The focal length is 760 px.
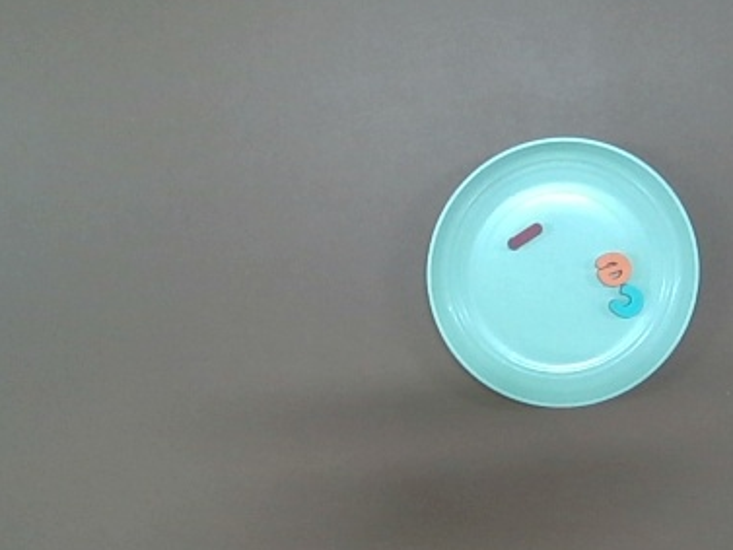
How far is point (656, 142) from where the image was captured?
0.54 meters

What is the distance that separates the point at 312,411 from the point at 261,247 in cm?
13.3

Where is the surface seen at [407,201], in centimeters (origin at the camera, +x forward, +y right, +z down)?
(57.6, 3.2, -5.5)

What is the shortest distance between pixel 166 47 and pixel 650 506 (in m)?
0.51

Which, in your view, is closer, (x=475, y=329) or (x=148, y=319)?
(x=475, y=329)

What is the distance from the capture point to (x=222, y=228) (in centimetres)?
60.2

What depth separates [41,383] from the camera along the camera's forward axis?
637 millimetres

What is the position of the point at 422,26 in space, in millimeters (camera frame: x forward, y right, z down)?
(565, 43, -182)

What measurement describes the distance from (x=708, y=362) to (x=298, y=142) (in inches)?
13.95

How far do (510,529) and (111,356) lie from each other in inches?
13.61

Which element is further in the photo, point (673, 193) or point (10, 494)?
point (10, 494)

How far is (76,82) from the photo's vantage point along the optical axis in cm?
61.2

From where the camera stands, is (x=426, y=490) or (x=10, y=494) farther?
(x=10, y=494)

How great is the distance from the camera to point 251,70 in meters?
0.59

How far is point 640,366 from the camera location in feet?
1.75

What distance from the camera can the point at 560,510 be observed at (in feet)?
1.88

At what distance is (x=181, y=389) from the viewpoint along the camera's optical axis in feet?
2.02

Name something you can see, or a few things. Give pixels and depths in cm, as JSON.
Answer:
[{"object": "green plate", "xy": [520, 337], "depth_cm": 56.2}]
